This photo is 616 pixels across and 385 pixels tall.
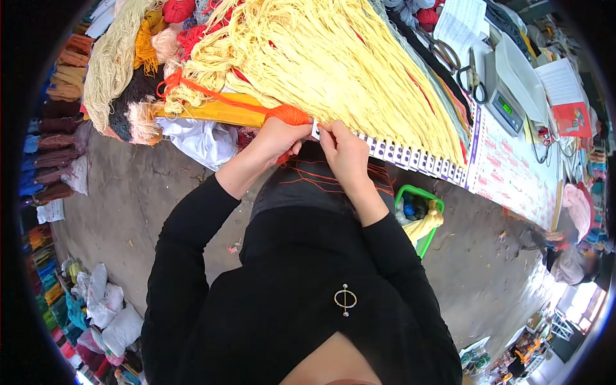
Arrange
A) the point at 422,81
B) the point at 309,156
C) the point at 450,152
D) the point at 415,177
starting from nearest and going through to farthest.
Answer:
the point at 422,81
the point at 450,152
the point at 309,156
the point at 415,177

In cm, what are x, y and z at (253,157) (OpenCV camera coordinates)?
(-9.5, -6.0, 25.8)

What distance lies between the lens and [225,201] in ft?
0.999

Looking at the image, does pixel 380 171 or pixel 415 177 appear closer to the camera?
pixel 380 171

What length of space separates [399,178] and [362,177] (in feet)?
2.664

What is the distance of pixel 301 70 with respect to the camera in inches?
11.56

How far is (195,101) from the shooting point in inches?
12.13

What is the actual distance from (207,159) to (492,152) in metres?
1.135

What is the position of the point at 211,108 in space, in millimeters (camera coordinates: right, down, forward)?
(-232, -194, 333)

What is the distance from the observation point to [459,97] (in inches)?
13.21

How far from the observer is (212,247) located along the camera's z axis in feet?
3.485

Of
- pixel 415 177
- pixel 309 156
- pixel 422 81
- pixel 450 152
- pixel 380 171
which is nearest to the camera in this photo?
pixel 422 81

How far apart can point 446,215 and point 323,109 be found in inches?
46.86

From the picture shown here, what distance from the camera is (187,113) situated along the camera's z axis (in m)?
0.325

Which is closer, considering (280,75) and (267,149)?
(267,149)

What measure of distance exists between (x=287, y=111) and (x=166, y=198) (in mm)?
1181

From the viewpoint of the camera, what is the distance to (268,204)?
451mm

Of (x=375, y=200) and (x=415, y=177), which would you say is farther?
(x=415, y=177)

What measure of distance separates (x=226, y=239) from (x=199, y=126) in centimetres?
72.0

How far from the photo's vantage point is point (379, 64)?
0.921ft

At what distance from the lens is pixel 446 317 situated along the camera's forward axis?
139.9 centimetres

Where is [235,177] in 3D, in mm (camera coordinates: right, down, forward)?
(-123, -34, 260)

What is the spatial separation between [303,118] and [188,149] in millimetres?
750
